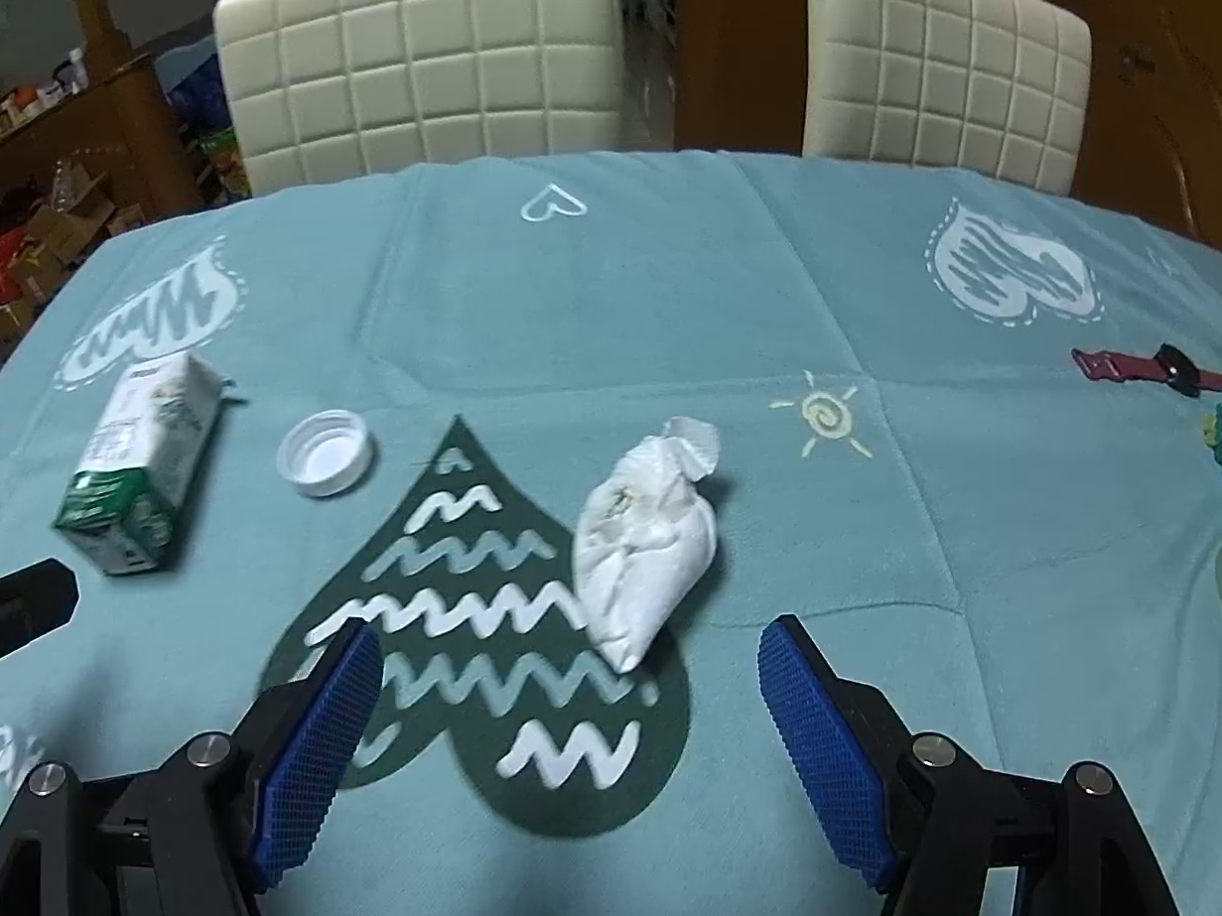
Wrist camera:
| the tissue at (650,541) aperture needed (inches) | 2 |
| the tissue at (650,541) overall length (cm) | 8 |
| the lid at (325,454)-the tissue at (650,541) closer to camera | tissue |
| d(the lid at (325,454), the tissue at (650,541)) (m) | 0.14 |
